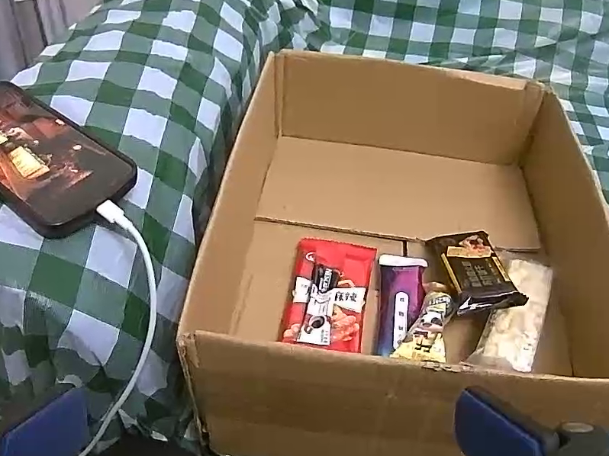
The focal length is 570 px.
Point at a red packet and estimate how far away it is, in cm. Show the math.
Position in the image: (326, 302)
Opposite edges: (291, 288), (364, 300)
Size in pixels = √((364 − 291)² + (300 − 288)²) = 74 px
Actual size ≈ 5.5 cm
Depth = focal length × actual size ÷ size in pixels = 570 × 5.5 ÷ 74 = 42.4 cm
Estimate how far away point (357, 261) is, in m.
0.458
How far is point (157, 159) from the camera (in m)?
0.388
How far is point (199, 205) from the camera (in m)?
0.422
